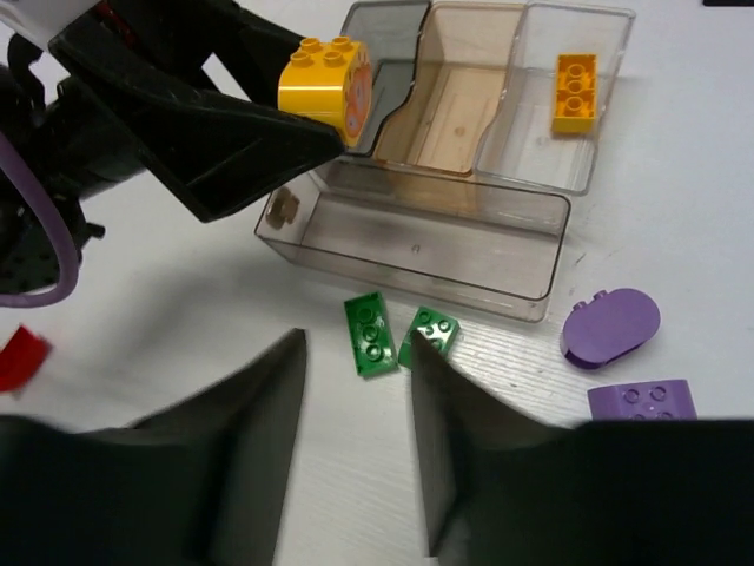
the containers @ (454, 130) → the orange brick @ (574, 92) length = 10.4 cm
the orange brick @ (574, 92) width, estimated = 3.2 cm
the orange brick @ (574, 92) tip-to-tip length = 7.0 cm
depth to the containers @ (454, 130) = 42.2 cm
